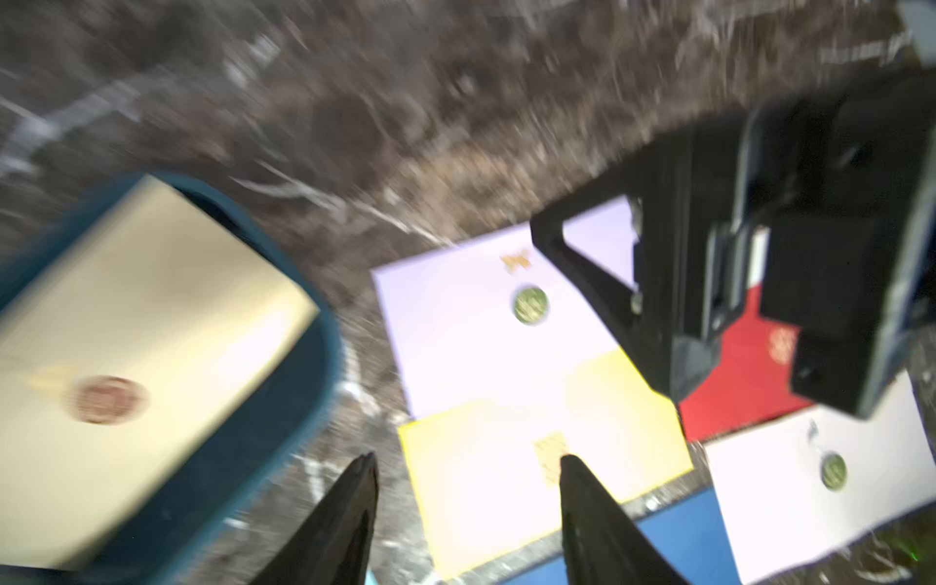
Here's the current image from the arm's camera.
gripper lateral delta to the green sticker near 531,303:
Right 58 mm.
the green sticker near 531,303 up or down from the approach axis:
Down.
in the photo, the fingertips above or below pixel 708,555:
Above.
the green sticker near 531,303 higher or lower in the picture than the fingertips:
Higher.
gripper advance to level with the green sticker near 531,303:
168 mm.
